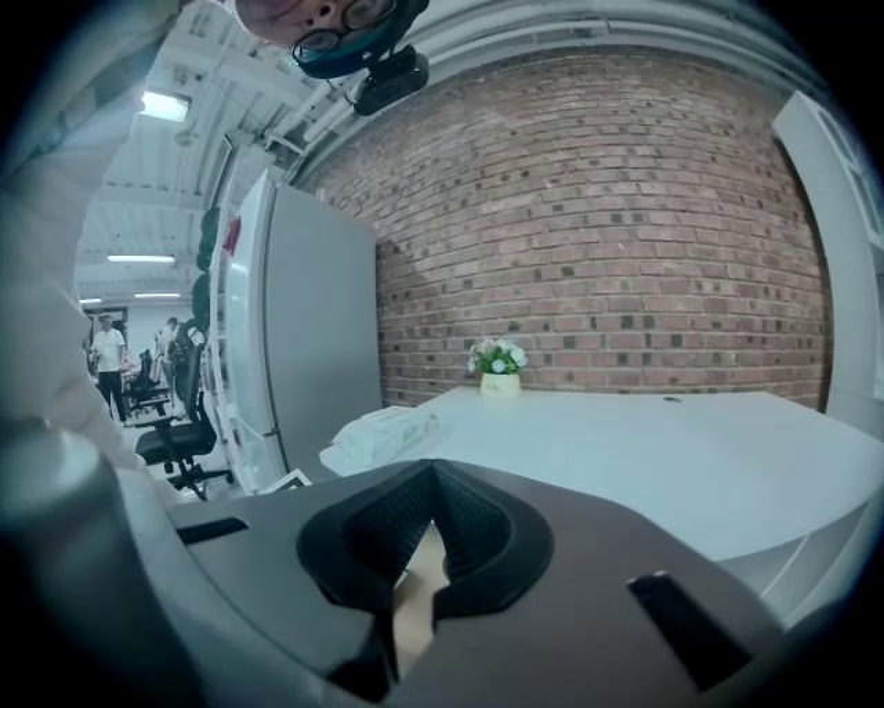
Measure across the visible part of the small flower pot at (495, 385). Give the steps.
Real size ≈ 11.6 cm
Edge pixels: (481, 385), (520, 385)
Size in pixels = 520 - 481 = 39 px
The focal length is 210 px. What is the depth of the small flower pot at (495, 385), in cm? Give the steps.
Distance = focal length · real size / size in pixels = 210 · 11.6 / 39 = 62.5 cm
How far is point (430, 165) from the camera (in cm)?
75.1
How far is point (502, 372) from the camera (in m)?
0.58
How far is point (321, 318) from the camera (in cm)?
65.3
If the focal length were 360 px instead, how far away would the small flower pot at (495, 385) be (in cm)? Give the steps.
Distance = focal length · real size / size in pixels = 360 · 11.6 / 39 = 107.1 cm
